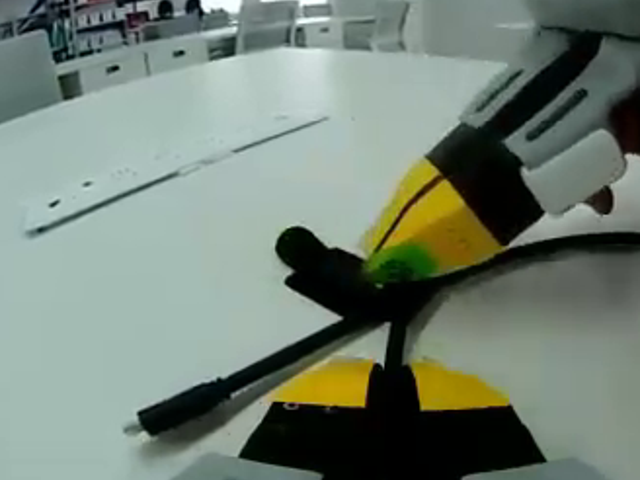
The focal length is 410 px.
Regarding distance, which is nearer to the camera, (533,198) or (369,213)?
(533,198)

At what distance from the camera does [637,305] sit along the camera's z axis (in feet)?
0.44

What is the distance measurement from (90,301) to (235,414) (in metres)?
0.10

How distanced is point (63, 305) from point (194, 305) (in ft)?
0.24

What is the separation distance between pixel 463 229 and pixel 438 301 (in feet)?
0.14

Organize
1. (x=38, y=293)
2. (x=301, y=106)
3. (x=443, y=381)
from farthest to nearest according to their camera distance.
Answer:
1. (x=301, y=106)
2. (x=38, y=293)
3. (x=443, y=381)

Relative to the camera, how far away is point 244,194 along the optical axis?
0.26 m

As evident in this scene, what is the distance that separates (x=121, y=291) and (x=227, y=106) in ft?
1.13

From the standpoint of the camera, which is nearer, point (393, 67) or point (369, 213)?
point (369, 213)

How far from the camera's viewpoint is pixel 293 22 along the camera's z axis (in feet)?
8.00

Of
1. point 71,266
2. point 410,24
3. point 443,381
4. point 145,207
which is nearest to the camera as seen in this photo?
point 443,381

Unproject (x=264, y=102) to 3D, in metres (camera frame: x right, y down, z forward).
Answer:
(-0.069, -0.160, 0.466)

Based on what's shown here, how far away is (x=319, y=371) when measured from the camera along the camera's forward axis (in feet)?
0.34

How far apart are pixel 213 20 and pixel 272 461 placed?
149.76 inches

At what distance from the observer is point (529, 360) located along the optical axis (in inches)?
4.99

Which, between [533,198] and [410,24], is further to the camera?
[410,24]

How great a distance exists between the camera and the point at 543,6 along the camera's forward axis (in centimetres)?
12.6

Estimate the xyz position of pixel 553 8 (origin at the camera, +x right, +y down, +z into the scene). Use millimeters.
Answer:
(89, -86, 120)

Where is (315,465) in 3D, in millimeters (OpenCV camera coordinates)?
(-2, 45, 72)

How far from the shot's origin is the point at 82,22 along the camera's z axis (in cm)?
440.8

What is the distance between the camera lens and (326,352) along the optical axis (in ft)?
0.47

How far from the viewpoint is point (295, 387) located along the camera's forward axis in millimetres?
98

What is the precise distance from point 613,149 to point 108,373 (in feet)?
0.63
